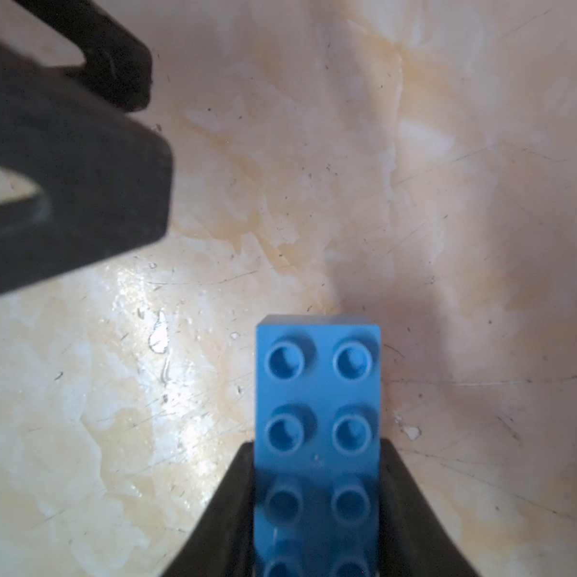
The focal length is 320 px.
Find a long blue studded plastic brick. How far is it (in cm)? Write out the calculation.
Pixel: (317, 355)
Edge pixels: (255, 446), (379, 447)
Apparent span = sqrt((379 - 255)^2 + (447 - 446)^2) = 124 px
Real span: about 3.2 cm
Depth = focal length * real span / apparent span = 320 * 3.2 / 124 = 8.3 cm
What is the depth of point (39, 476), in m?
0.14
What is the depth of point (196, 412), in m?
0.14
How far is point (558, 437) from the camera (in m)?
0.14
